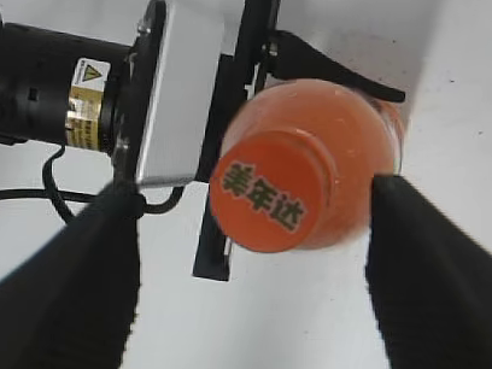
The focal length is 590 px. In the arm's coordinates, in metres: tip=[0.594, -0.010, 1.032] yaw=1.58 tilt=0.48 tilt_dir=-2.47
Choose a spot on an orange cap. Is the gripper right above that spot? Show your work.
Orange cap: pixel (270, 185)
Going straight down, the gripper lands at: (280, 198)
Offset right in the image ≈ -0.003 m
Offset up in the image ≈ 0.003 m
Image right, in the arm's axes = (cos(yaw), sin(yaw)) = (cos(1.58), sin(1.58)) = (-0.009, 1.000)
Image up, in the arm's axes = (-sin(yaw), cos(yaw)) = (-1.000, -0.009)
Move = offset right × image right + offset up × image up = -0.003 × (-0.009, 1.000) + 0.003 × (-1.000, -0.009) = (-0.003, -0.003) m
Target = tip + move = (0.594, -0.010) + (-0.003, -0.003) = (0.591, -0.013) m
Distance to move = √((-0.003)² + (-0.003)²) = 0.004 m
Lined up (within 0.02 m)? 0.004 < 0.02, so yes
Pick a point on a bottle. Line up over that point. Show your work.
Bottle: pixel (308, 144)
Going straight down, the gripper lands at: (280, 198)
Offset right in the image ≈ 0.005 m
Offset up in the image ≈ 0.013 m
Image right, in the arm's axes = (cos(yaw), sin(yaw)) = (cos(1.58), sin(1.58)) = (-0.009, 1.000)
Image up, in the arm's axes = (-sin(yaw), cos(yaw)) = (-1.000, -0.009)
Move = offset right × image right + offset up × image up = 0.005 × (-0.009, 1.000) + 0.013 × (-1.000, -0.009) = (-0.013, 0.005) m
Target = tip + move = (0.594, -0.010) + (-0.013, 0.005) = (0.581, -0.005) m
Distance to move = √((-0.013)² + 0.005²) = 0.014 m
Lined up already (within 0.02 m)? 0.014 < 0.02, so yes
